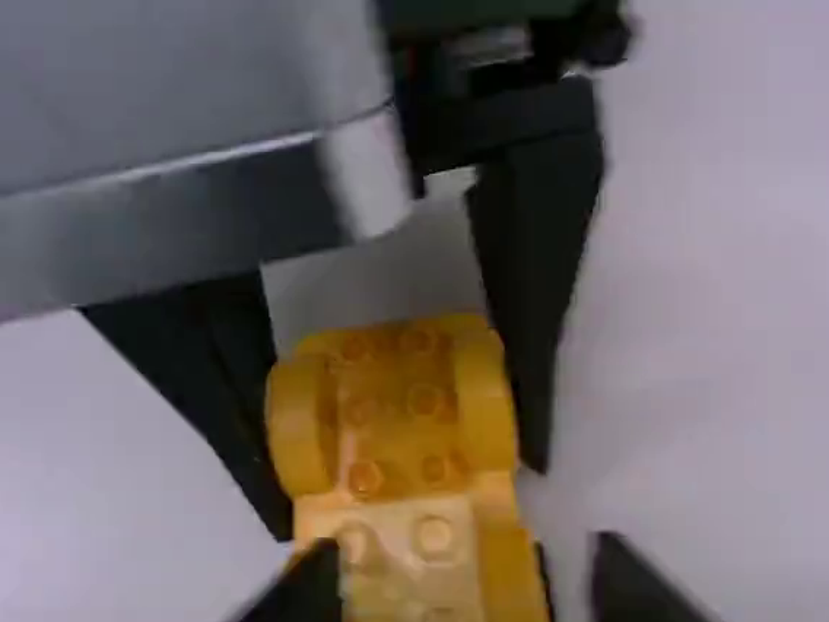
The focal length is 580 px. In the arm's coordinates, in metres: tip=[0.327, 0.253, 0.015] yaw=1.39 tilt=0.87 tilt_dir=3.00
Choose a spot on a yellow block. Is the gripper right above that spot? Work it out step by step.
Yellow block: pixel (391, 424)
Where the gripper would land: (475, 574)
Gap right in the image ≈ -0.019 m
Gap up in the image ≈ 0.034 m
Image right, in the arm's axes = (cos(yaw), sin(yaw)) = (cos(1.39), sin(1.39)) = (0.180, 0.984)
Image up, in the arm's axes = (-sin(yaw), cos(yaw)) = (-0.984, 0.180)
Move = gap right × image right + gap up × image up = -0.019 × (0.180, 0.984) + 0.034 × (-0.984, 0.180) = (-0.037, -0.013) m
Goal = tip + move = (0.327, 0.253) + (-0.037, -0.013) = (0.290, 0.240) m
Length of the move = √((-0.037)² + (-0.013)²) = 0.039 m
Lined up (within 0.02 m)? 0.039 ≥ 0.02, so no
